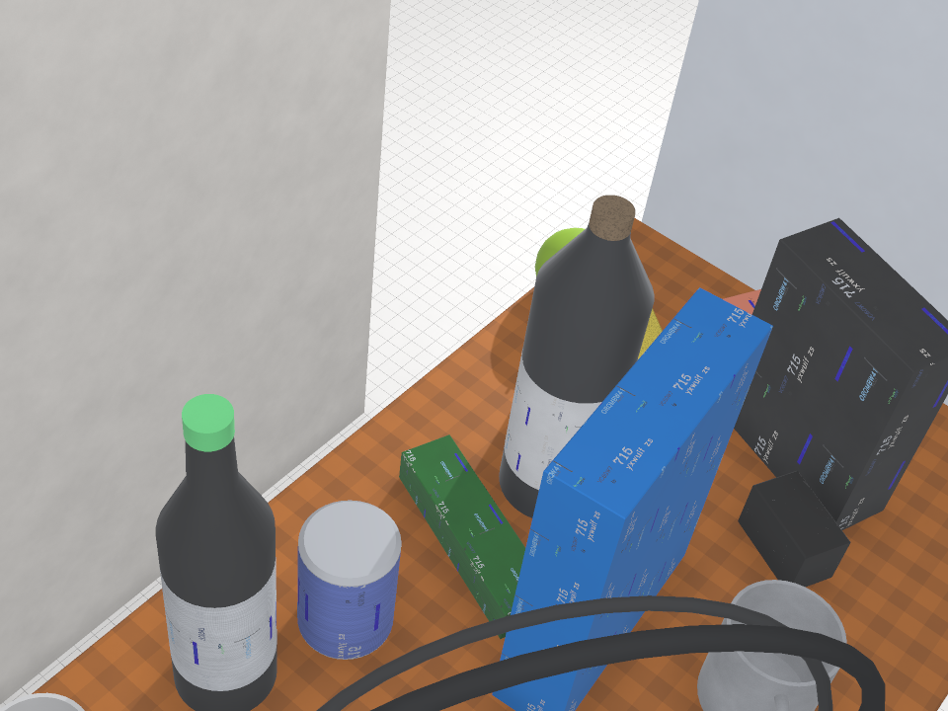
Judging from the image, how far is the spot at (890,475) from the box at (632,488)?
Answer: approx. 401mm
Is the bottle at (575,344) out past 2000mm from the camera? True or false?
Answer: false
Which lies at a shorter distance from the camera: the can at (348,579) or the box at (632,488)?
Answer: the box
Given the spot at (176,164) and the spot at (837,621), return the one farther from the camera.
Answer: the spot at (176,164)
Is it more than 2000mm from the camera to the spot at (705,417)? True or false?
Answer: false
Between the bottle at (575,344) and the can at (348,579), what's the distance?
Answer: approx. 232mm
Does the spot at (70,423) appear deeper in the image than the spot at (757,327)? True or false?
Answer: true
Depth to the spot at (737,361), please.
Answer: approx. 881mm
